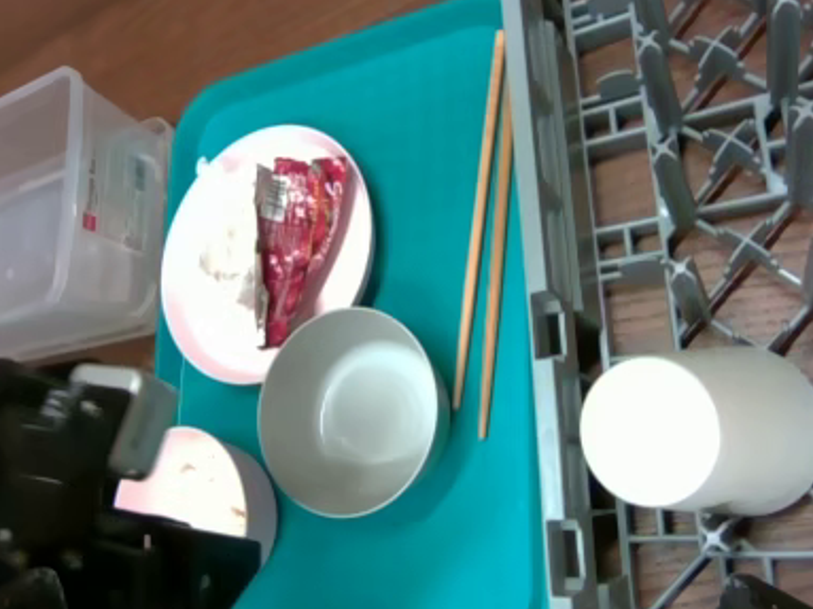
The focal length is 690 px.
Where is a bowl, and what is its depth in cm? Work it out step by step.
Pixel: (353, 414)
Opposite edges: (302, 327), (394, 499)
Apparent size = √((394 - 302)² + (499 - 327)²) = 195 px
Physical size ≈ 11.6 cm
Depth = focal length × physical size / apparent size = 690 × 11.6 / 195 = 41.0 cm
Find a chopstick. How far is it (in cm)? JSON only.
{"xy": [465, 315], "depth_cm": 41.0}
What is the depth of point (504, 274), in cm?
40.8
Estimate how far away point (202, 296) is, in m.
0.514
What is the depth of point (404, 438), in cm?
41.8
